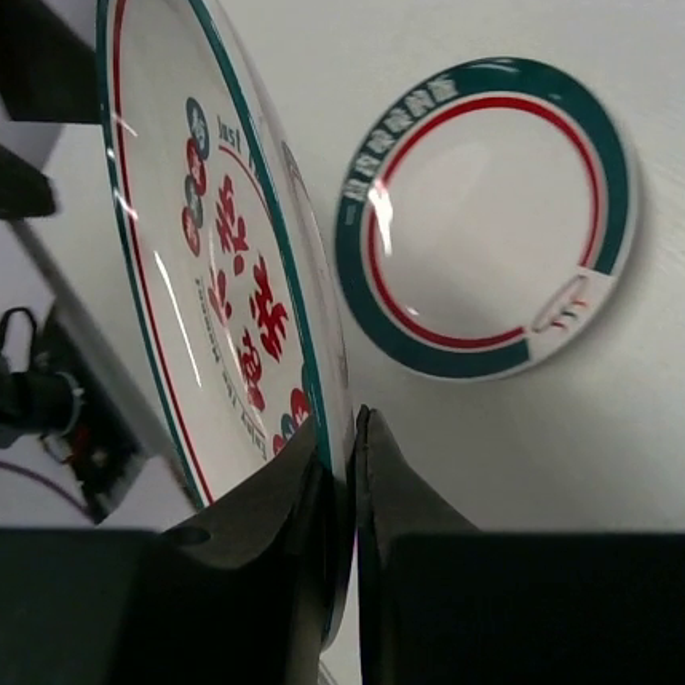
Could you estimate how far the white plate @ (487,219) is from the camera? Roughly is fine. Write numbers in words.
thirty-nine centimetres
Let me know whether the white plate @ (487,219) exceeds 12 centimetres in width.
yes
